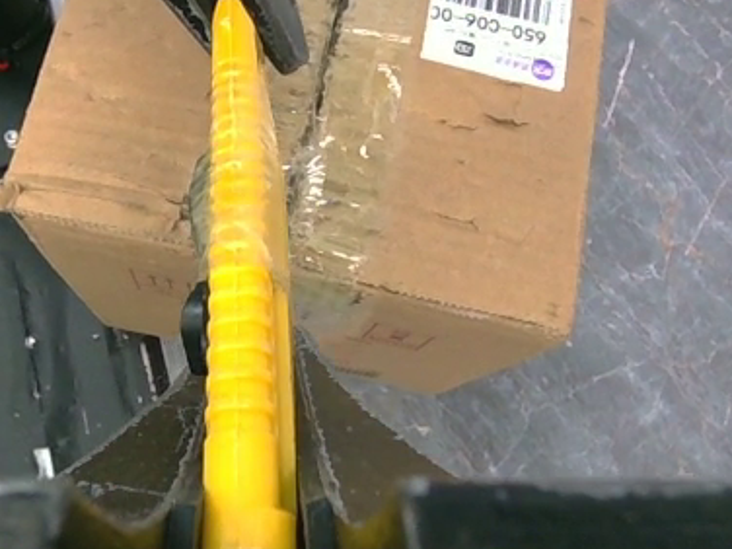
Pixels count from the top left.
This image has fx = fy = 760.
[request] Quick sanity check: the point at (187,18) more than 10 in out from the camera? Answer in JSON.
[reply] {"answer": false}
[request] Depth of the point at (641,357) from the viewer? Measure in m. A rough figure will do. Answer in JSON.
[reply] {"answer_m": 0.45}
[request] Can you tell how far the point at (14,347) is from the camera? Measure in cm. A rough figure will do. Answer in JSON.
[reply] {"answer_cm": 39}
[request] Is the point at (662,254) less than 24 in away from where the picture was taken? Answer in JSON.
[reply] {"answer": true}
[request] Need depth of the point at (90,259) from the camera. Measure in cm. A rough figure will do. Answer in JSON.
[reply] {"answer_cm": 26}
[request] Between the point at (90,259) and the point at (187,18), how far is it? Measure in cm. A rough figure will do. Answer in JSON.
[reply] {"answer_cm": 14}
